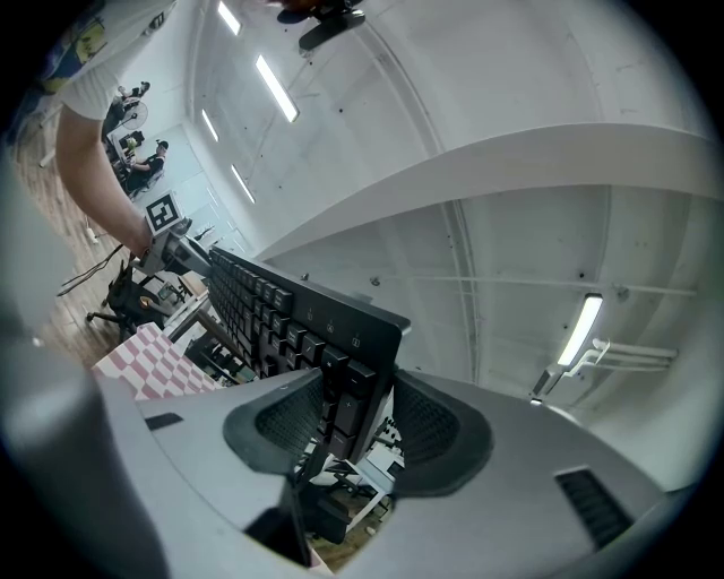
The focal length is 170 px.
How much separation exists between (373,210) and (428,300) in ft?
9.300

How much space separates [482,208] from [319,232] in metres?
1.866

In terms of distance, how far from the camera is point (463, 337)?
11.209ft

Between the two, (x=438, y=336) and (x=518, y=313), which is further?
(x=438, y=336)

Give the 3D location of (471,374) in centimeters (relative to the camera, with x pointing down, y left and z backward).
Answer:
(245.6, -312.8, -403.0)

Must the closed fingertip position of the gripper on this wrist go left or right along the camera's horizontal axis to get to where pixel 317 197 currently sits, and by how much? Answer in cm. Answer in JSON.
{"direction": "left", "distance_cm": 95.0}

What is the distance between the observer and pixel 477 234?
185.7cm

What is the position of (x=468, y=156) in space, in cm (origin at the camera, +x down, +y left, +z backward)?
(-54.3, -45.0, -53.5)

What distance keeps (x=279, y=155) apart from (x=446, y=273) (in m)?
4.513

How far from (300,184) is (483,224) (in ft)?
12.584

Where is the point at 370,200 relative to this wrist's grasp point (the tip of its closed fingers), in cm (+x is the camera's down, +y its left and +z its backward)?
(-60.7, -7.4, -91.3)

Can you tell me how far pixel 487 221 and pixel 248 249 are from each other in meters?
6.312

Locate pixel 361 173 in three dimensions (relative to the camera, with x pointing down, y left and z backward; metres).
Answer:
(-1.882, -0.024, -2.519)

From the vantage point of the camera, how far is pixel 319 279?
20.446 feet

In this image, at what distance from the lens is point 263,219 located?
16.917 ft

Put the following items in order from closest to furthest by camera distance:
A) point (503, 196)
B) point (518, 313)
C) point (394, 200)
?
point (394, 200)
point (503, 196)
point (518, 313)

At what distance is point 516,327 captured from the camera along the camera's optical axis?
2.266 meters

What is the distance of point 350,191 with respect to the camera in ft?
9.560

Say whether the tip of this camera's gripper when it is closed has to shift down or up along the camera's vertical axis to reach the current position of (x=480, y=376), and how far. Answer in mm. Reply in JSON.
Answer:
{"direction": "down", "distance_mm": 2334}

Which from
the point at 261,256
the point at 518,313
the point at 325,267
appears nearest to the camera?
the point at 518,313

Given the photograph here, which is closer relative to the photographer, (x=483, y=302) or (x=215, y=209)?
(x=483, y=302)

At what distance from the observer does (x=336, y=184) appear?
9.813ft

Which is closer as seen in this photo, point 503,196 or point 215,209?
point 503,196

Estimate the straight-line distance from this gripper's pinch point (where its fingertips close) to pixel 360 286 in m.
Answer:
4.778

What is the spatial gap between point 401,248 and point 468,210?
1.456 m

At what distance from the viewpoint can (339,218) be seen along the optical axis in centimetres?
131.4

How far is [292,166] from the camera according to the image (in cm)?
332.6
